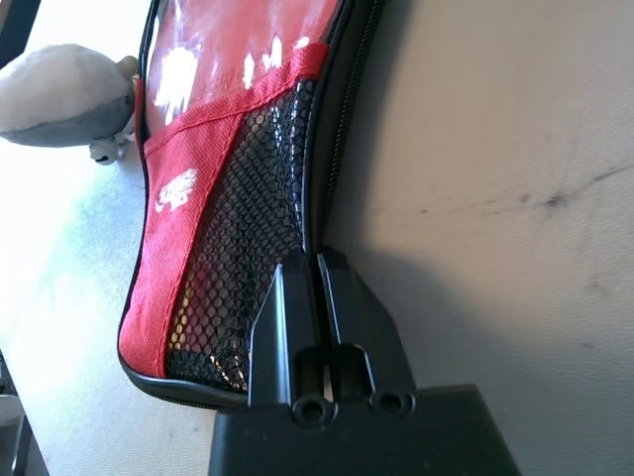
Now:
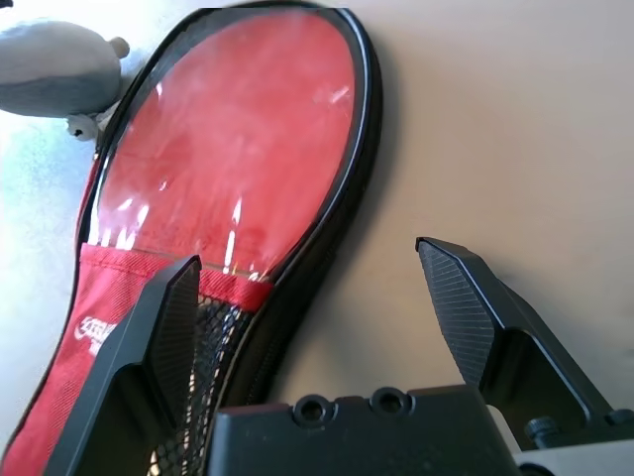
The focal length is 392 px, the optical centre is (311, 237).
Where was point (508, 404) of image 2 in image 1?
on the gripper
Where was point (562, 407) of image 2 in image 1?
on the gripper
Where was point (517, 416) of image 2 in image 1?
on the gripper
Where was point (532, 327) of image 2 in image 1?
on the gripper
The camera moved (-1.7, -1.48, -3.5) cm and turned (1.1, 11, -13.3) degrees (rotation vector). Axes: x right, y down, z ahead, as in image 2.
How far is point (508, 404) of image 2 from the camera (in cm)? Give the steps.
Match in image 1: it moves with the camera, so can't triangulate
Depth ≈ 9.0 cm
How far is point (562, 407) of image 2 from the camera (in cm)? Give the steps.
Match in image 1: it moves with the camera, so can't triangulate
Depth ≈ 7.1 cm
